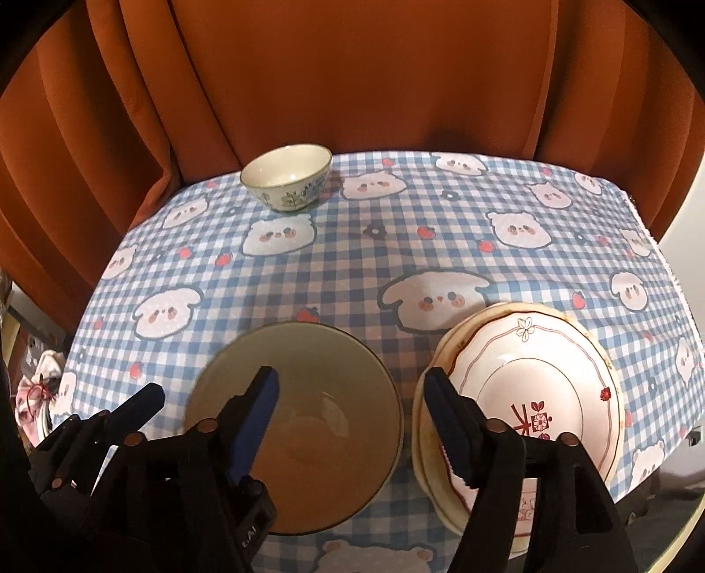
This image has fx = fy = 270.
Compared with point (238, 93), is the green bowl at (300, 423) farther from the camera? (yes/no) no
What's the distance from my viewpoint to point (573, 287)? approximately 255 mm
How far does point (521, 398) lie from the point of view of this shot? approximately 177 mm
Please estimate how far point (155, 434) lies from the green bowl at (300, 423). approximately 182 mm
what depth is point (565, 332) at approximately 180 mm
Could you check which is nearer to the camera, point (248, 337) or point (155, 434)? point (248, 337)
